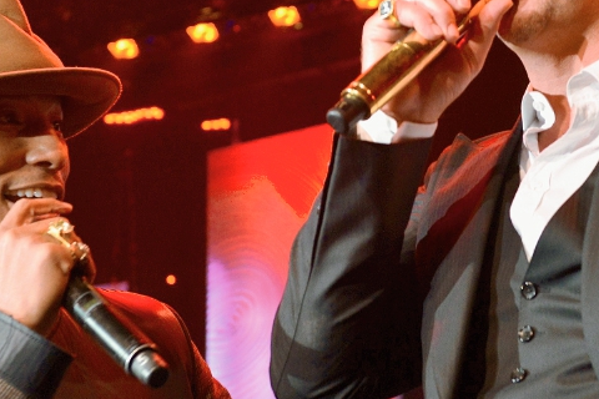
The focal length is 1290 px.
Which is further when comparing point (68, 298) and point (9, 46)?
point (9, 46)

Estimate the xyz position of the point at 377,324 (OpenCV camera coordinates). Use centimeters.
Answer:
(11, 17, 174)

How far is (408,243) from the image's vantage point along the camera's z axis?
1857 mm

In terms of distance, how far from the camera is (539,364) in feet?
4.92

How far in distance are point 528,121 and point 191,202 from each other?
19.2ft

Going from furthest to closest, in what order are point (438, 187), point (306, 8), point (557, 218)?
point (306, 8), point (438, 187), point (557, 218)

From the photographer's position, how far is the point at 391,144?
1674mm

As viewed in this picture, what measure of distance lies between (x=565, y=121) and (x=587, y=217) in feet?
0.86

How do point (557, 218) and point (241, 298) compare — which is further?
point (241, 298)

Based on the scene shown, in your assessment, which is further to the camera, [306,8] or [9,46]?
[306,8]

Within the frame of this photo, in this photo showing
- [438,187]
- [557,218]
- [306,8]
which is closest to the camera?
[557,218]

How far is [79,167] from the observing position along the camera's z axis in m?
7.89

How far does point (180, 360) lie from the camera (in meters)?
2.18

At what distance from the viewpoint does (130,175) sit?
306 inches

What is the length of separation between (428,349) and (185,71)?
619 cm

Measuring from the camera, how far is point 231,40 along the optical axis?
24.0 ft

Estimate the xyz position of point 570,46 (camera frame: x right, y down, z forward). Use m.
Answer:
(0.38, -0.22, 1.79)

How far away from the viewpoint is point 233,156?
752 centimetres

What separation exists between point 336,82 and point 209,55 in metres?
0.87

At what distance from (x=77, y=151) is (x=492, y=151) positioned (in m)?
6.24

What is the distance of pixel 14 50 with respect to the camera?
6.88ft

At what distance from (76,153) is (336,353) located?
6.33 meters

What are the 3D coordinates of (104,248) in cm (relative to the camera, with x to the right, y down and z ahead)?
(-114, 29, 769)
